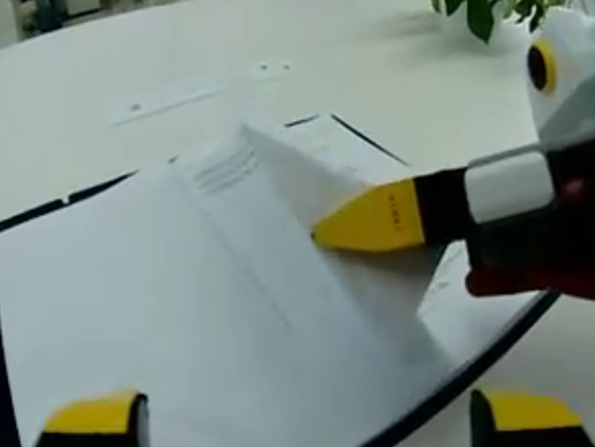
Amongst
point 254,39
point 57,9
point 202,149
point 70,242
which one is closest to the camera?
point 70,242

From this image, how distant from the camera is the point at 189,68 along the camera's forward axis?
1.986 ft

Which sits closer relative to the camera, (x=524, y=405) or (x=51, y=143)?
(x=524, y=405)

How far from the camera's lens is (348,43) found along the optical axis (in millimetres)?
715

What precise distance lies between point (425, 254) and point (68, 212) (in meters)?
0.306

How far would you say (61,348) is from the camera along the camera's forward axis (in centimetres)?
24.2

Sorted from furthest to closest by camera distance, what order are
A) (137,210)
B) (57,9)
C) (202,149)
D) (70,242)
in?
(57,9) > (202,149) > (137,210) > (70,242)

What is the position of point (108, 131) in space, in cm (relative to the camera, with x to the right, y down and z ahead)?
(-22.0, -10.5, 45.6)

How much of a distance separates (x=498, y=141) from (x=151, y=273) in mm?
408

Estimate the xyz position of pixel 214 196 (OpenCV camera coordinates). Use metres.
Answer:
(-0.070, -0.023, 0.355)

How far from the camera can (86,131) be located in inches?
17.99

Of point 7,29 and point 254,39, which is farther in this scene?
point 7,29

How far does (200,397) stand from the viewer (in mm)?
223

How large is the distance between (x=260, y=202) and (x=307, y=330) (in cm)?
12.9

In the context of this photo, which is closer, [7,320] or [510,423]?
[510,423]

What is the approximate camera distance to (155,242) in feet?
1.033

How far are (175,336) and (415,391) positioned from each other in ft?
0.484

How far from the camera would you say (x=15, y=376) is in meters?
0.221

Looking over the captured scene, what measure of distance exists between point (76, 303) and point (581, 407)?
34.9cm

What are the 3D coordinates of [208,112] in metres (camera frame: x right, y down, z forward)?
(-0.107, -0.131, 0.492)

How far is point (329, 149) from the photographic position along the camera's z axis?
1.368 ft

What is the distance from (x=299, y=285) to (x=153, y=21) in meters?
0.808

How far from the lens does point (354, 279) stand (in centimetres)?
18.5
